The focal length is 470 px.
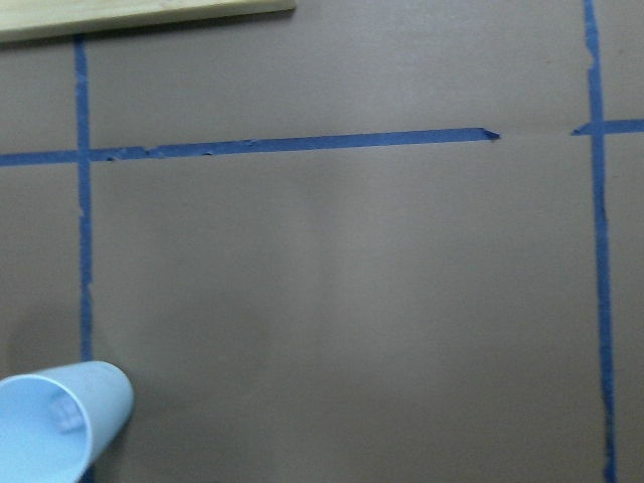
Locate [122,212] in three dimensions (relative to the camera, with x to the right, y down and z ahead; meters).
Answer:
(-0.157, -0.021, 0.363)

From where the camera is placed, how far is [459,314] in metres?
0.351

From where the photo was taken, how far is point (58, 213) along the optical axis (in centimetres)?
36.5

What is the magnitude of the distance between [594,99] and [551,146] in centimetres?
4.8

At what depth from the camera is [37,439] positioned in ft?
1.061

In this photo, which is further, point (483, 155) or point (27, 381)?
point (483, 155)

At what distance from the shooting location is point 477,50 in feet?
1.164

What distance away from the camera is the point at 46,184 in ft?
1.199

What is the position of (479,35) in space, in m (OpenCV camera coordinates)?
(0.119, -0.156, 0.355)

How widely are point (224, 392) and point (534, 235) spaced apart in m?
0.264

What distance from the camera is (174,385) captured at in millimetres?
358

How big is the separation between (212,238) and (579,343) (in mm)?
288

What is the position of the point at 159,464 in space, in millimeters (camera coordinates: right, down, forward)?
(-126, 173, 357)

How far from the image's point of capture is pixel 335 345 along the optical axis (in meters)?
0.354

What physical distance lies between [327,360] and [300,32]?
0.832 ft

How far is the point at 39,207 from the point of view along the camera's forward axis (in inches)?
14.38

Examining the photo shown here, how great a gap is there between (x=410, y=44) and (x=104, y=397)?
0.335 metres

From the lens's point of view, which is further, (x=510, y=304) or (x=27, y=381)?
(x=510, y=304)

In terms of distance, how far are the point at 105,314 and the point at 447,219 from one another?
27.4 centimetres

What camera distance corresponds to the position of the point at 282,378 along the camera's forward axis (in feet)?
1.166
